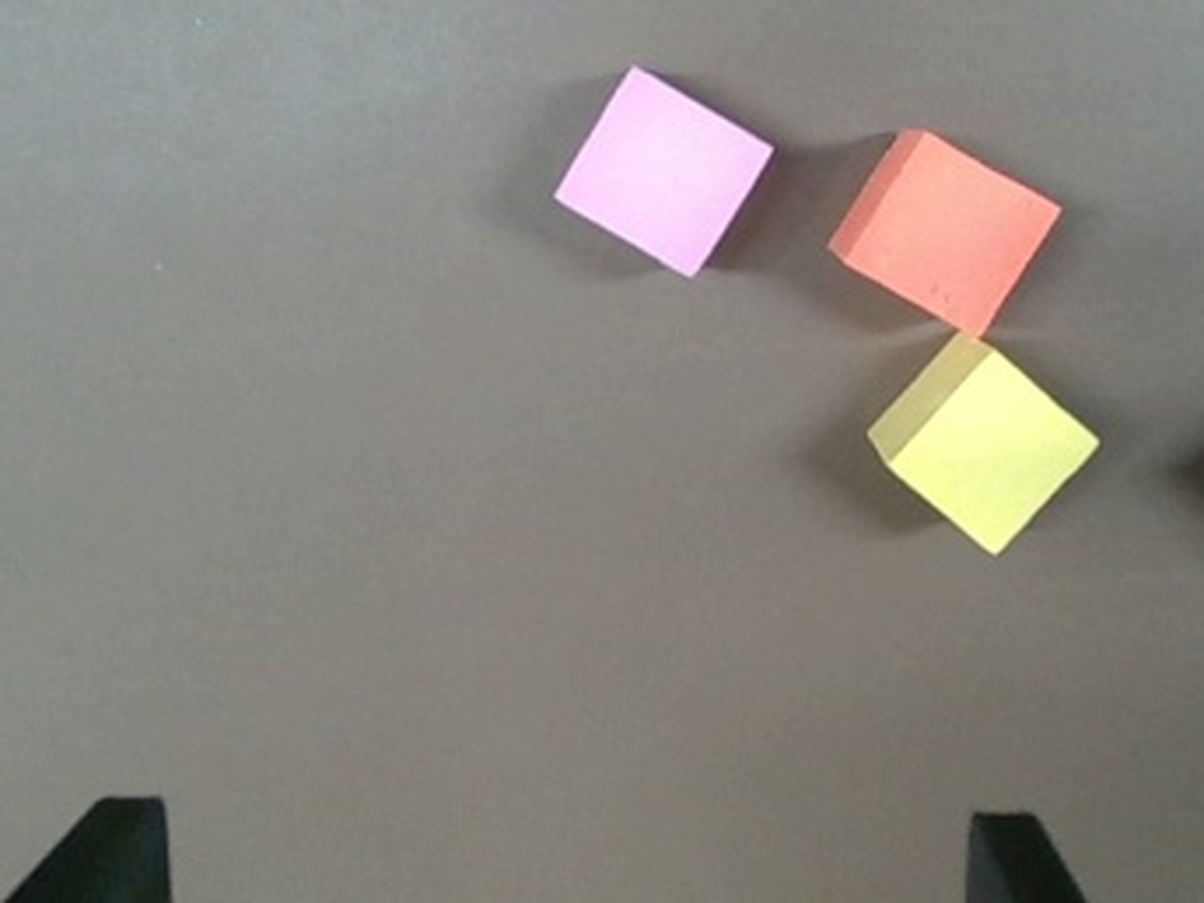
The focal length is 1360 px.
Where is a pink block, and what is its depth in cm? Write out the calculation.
Position in the image: (663, 176)
Edge pixels: (594, 130), (732, 213)
Apparent span = sqrt((732 - 594)^2 + (213 - 130)^2) = 161 px
Actual span ≈ 6.2 cm
Depth = focal length * actual span / apparent span = 1360 * 6.2 / 161 = 52.4 cm
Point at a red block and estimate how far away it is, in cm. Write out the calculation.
Position in the image: (943, 229)
Edge pixels: (906, 295), (982, 161)
Apparent span = sqrt((982 - 906)^2 + (295 - 161)^2) = 154 px
Actual span ≈ 5.9 cm
Depth = focal length * actual span / apparent span = 1360 * 5.9 / 154 = 52.1 cm
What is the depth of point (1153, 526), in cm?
60.9
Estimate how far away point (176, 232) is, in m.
0.592
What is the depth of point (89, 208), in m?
0.591
